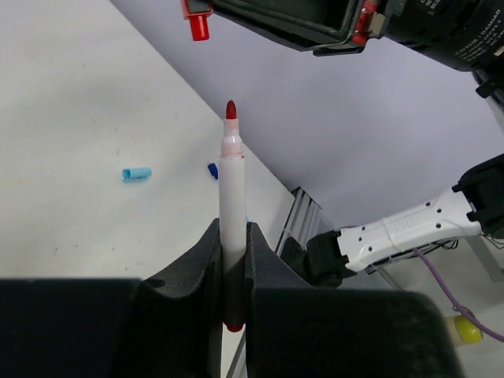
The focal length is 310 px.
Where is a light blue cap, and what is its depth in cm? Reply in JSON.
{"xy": [130, 173], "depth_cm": 46.7}
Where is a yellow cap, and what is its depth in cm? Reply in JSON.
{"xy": [469, 332], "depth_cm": 3.2}
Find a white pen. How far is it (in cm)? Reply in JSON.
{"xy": [231, 161], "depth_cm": 9.8}
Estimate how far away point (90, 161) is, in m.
0.451
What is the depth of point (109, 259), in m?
0.400
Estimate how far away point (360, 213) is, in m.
0.816
